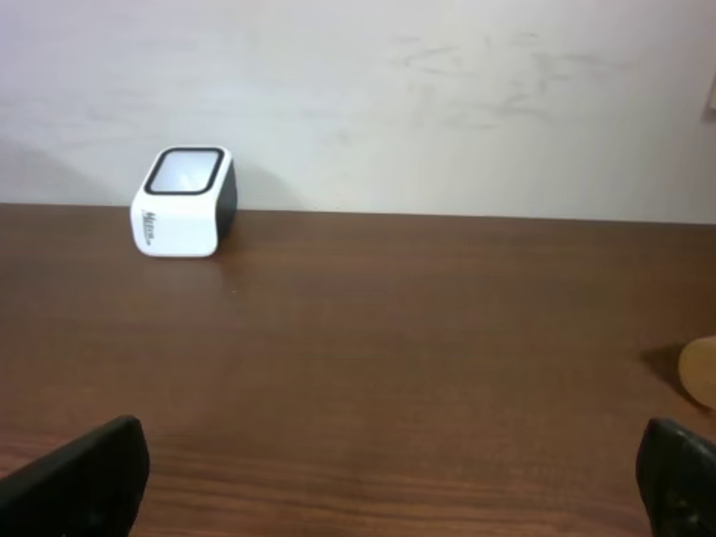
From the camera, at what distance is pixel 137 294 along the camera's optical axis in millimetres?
474

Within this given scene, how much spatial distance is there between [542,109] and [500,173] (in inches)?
3.47

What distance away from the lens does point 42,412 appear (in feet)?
1.123

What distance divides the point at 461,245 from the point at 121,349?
1.181 feet

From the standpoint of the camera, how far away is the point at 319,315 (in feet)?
1.435

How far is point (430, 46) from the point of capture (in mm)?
536

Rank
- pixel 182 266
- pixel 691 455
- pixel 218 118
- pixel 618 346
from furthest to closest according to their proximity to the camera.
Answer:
pixel 218 118 → pixel 182 266 → pixel 618 346 → pixel 691 455

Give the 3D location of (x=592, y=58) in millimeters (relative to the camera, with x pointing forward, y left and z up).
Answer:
(520, -262, 233)

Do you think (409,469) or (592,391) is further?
(592,391)

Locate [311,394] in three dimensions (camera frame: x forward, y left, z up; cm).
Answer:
(35.2, 3.3, -9.1)

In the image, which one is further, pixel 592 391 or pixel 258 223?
pixel 258 223

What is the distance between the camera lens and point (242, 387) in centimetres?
36.0

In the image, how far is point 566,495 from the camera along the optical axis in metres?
0.272

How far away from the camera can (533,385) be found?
1.158 ft

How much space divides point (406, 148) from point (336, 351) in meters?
0.303

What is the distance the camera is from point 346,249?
549 mm

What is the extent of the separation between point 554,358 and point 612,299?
0.123 meters

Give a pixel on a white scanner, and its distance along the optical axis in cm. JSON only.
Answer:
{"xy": [184, 202], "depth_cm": 51.6}
